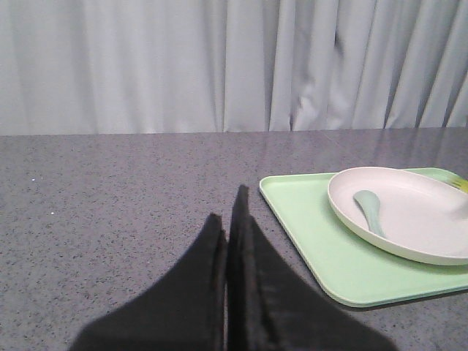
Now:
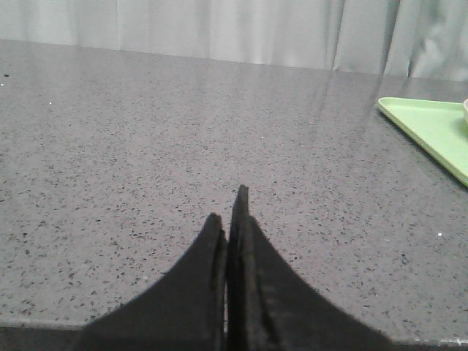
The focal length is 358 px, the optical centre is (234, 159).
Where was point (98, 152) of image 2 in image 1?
out of view
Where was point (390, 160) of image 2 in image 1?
hidden
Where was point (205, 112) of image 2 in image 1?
[88, 229]
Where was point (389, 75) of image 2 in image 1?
[274, 131]
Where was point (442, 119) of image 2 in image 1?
[313, 193]
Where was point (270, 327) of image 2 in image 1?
on the gripper
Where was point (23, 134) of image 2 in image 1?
out of view
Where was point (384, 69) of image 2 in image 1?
[269, 126]
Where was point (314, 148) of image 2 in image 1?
hidden
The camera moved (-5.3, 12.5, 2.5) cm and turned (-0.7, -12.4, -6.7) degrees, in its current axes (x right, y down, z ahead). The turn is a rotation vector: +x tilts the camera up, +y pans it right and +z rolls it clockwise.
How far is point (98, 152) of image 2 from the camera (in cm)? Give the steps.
In image 1: out of view, so can't triangulate
Depth by eye ≈ 32.7 cm
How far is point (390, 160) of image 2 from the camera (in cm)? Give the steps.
In image 1: hidden, so can't triangulate
Depth by eye ≈ 36.9 cm
